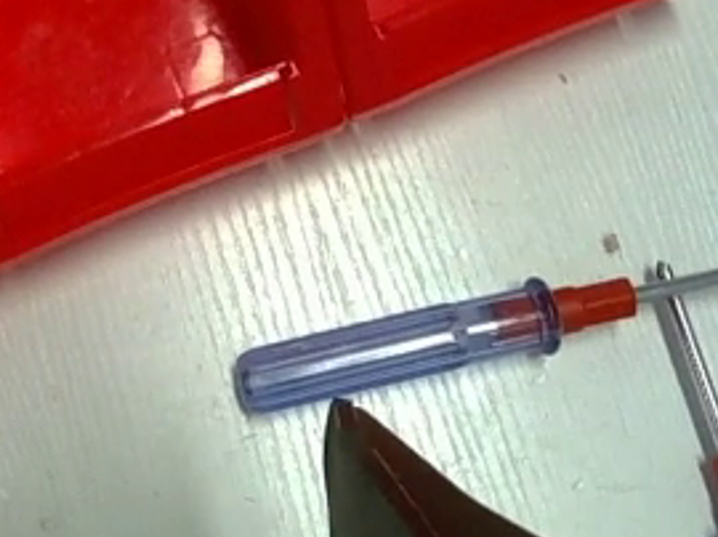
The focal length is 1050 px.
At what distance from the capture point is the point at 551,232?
1.122 ft

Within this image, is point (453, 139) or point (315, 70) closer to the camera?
point (315, 70)

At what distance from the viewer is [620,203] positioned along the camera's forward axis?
0.346 metres

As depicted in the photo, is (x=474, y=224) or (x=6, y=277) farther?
(x=474, y=224)

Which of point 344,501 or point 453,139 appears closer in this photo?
point 344,501

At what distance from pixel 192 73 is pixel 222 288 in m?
0.069

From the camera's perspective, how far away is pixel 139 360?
32.0cm

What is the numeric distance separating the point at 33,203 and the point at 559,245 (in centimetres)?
16.4

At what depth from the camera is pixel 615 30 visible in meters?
0.356

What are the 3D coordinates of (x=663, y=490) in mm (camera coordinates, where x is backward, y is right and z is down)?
(-332, 92, 68)

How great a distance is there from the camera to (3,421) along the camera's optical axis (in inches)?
12.25

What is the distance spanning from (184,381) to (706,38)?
20.0cm

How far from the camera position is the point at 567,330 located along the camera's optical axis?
0.324 m

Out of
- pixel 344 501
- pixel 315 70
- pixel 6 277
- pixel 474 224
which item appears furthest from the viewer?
pixel 474 224

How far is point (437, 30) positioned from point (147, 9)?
0.312 ft

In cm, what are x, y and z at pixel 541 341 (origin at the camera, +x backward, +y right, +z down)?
(-32.4, 5.3, 2.2)

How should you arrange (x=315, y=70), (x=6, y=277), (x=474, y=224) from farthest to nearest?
1. (x=474, y=224)
2. (x=6, y=277)
3. (x=315, y=70)

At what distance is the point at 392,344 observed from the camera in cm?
31.7

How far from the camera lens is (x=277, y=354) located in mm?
315

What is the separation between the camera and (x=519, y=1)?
0.312 meters

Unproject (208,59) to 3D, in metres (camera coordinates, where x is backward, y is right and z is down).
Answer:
(-0.332, -0.048, -0.066)
